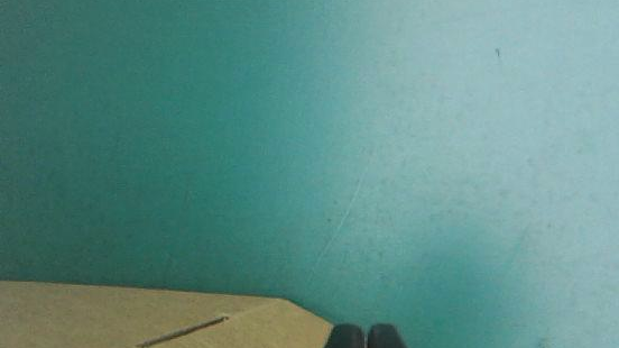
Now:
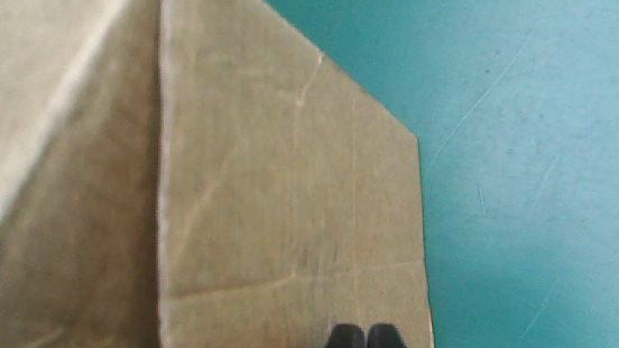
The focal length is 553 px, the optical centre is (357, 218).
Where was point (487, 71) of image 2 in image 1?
[329, 220]
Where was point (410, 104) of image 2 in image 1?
[269, 256]
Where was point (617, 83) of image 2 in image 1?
[436, 220]
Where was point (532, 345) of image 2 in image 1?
out of view
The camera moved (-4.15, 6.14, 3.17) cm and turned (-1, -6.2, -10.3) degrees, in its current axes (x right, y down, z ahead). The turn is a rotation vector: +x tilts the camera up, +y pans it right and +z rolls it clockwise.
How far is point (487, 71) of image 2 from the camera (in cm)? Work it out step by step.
Match in image 1: (329, 220)
Lens distortion: small
Without the rotation = (329, 220) rotated by (1, 6.2, 10.3) degrees = (390, 211)
Shift in y = 211 - 71 = 140 px
Pixels from centre = 211 - 218 = -7 px
Depth = (focal length * move down - pixels from centre * move ahead) / shift = (553 * 6.14 - (-7) * 3.17) / 140 = (3395.42 - (-22.19)) / 140 = 3417.61 / 140 = 24.4 cm
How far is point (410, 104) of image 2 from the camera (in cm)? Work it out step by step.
Match in image 1: (269, 256)
Lens distortion: small
Without the rotation = (269, 256) rotated by (1, 6.2, 10.3) degrees = (325, 235)
Shift in y = 235 - 104 = 131 px
Pixels from centre = 235 - 218 = 17 px
Depth = (focal length * move down - pixels from centre * move ahead) / shift = (553 * 6.14 - 17 * 3.17) / 131 = (3395.42 - 53.89) / 131 = 3341.53 / 131 = 25.5 cm
